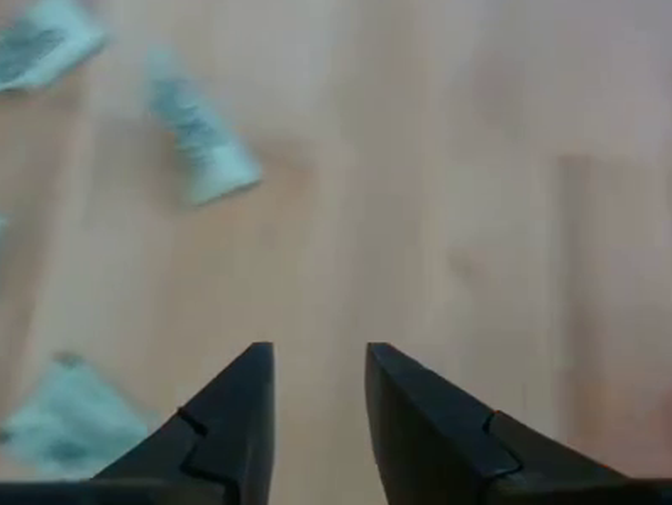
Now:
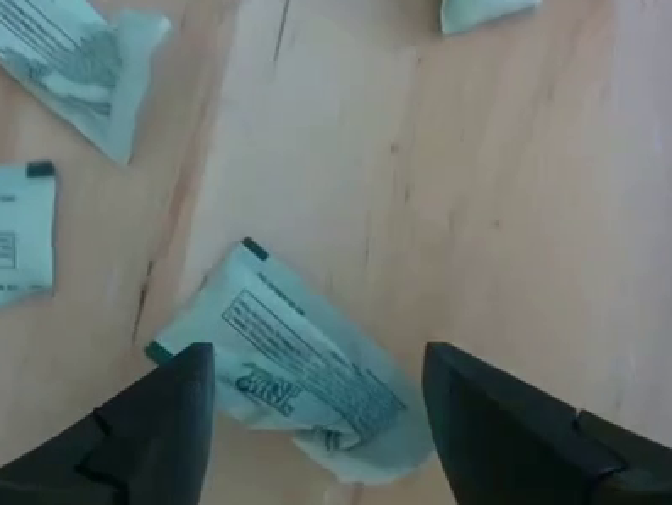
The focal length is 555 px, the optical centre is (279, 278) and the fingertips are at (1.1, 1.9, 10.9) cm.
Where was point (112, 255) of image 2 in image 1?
out of view
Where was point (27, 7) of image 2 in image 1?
out of view
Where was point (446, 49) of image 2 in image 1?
[197, 214]
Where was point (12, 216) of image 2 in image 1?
out of view
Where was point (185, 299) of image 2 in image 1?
[21, 398]
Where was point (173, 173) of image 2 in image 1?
[15, 312]
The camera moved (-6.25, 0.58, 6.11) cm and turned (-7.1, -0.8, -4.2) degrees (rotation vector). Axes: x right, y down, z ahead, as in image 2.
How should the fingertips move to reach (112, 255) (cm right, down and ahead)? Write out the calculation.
Same point in image 1: out of view, so can't triangulate
Depth ≈ 12.4 cm
Right of the camera = (x - centre x) × depth / focal length = (112 - 279) × 12.4 / 555 = -3.7 cm
Down from the camera = (y - centre y) × depth / focal length = (255 - 278) × 12.4 / 555 = -0.5 cm
Offset = (right, down, depth) - fingertips = (-3.7, -0.5, 12.4) - (1.1, 1.9, 10.9) = (-4.8, -2.4, 1.5) cm
Would the fingertips close on that exact spot? no
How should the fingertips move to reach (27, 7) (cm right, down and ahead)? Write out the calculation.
Same point in image 1: out of view, so can't triangulate
Depth ≈ 12.6 cm
Right of the camera = (x - centre x) × depth / focal length = (27 - 279) × 12.6 / 555 = -5.7 cm
Down from the camera = (y - centre y) × depth / focal length = (7 - 278) × 12.6 / 555 = -6.2 cm
Offset = (right, down, depth) - fingertips = (-5.7, -6.2, 12.6) - (1.1, 1.9, 10.9) = (-6.8, -8.1, 1.7) cm
Would the fingertips close on that exact spot? no
